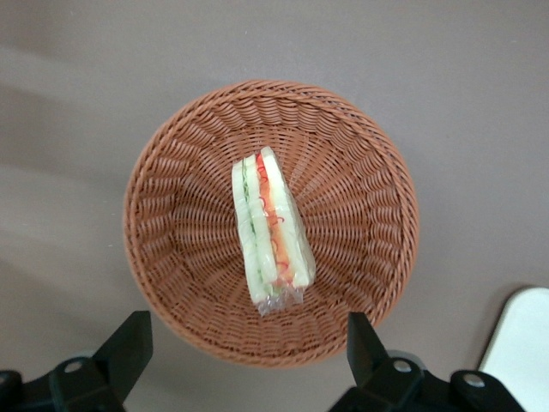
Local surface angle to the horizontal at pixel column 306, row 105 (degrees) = 68
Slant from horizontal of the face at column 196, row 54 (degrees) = 0
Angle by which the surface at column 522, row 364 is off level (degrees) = 0
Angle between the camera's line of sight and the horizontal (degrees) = 80
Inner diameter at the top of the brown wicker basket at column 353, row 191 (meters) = 0.27
